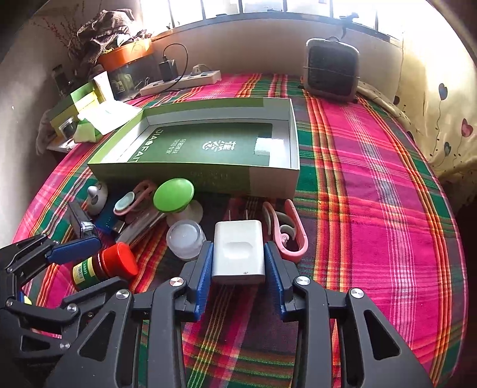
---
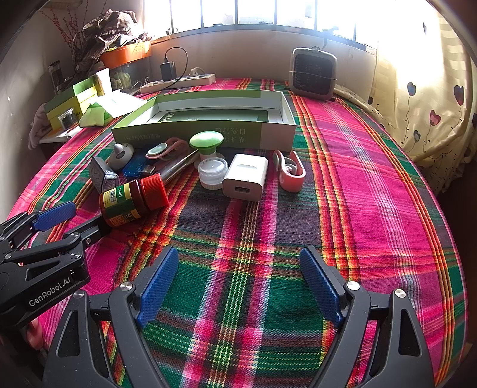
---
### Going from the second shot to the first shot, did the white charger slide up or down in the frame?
Down

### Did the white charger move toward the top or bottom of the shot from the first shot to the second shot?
Top

